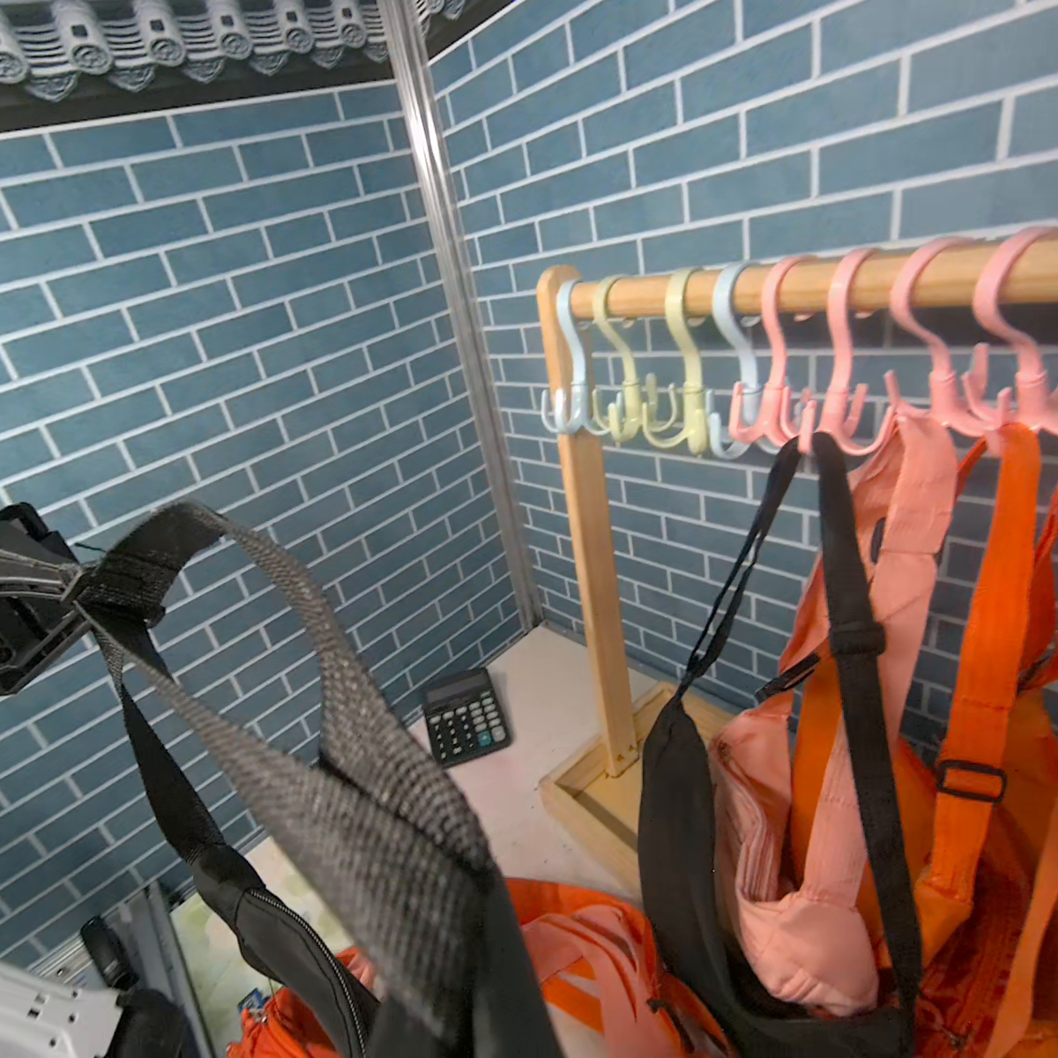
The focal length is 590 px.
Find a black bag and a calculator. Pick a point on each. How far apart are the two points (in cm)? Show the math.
Black bag: pixel (766, 1026), depth: about 42.2 cm
Calculator: pixel (460, 703), depth: about 93.2 cm
Gap in the image plane: about 22.4 cm
Depth gap = 93.2 - 42.2 = 51.0 cm
Distance = sqrt(gap in the image plane^2 + depth gap^2) = sqrt(22.4^2 + 51.0^2) = 55.7 cm
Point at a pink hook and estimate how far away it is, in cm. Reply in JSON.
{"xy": [1036, 398], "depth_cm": 32.5}
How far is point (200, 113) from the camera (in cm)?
67.2
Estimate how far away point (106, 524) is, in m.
0.701
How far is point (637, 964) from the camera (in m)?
0.545
